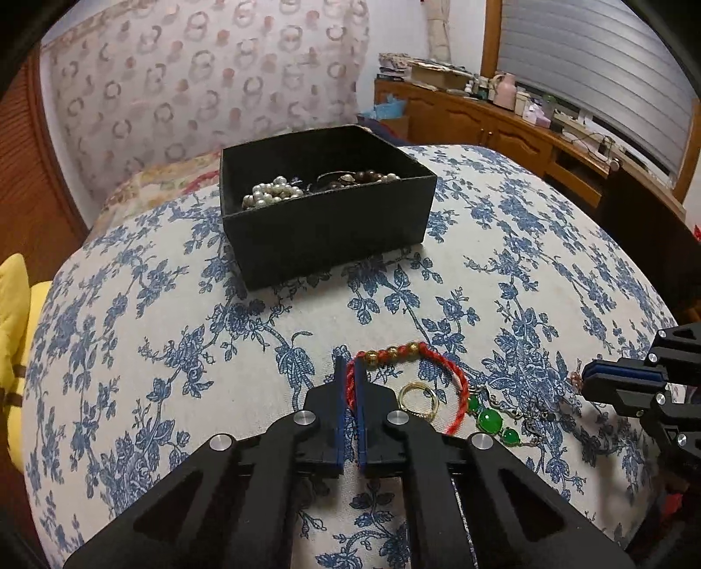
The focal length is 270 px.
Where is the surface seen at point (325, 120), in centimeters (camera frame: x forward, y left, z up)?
(177.6, 19.2, 139.4)

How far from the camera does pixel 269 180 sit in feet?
0.739

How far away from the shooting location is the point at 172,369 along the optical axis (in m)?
0.126

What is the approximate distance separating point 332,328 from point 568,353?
0.515 feet

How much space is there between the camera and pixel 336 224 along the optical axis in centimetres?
14.9

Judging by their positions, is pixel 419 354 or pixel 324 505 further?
pixel 419 354

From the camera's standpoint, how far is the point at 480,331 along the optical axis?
0.481 ft

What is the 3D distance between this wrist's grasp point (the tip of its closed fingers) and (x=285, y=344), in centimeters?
3.8

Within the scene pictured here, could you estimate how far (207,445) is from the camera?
0.063m

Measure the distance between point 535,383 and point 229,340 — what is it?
7.01 inches

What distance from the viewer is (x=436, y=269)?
0.178 m

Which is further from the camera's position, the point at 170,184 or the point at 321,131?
the point at 170,184

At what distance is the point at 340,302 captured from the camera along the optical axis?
159 millimetres

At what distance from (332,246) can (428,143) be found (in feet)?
5.908

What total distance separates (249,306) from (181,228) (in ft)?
0.435

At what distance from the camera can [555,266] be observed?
18.7 centimetres

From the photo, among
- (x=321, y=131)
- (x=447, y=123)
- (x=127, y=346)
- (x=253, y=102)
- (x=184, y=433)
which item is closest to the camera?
(x=184, y=433)

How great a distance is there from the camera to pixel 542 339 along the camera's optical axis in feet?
0.466

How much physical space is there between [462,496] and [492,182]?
0.332 metres

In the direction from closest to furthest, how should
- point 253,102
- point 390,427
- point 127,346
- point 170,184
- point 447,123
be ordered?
point 390,427 < point 127,346 < point 170,184 < point 447,123 < point 253,102

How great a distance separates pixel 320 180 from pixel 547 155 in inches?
50.22

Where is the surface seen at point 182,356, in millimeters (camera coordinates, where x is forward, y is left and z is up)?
(132, 97, -34)

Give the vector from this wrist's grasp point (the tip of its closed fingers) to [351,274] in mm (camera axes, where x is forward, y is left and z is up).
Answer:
(43, -1, 50)

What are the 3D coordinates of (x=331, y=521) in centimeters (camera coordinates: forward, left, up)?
(8.5, 0.8, -9.5)

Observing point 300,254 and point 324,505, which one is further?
point 300,254

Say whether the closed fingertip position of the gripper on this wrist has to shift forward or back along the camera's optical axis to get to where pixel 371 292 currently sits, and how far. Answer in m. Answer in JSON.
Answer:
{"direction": "forward", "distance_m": 0.034}

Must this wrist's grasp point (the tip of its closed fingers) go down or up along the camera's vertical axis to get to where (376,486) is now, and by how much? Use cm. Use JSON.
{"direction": "down", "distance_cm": 4.7}
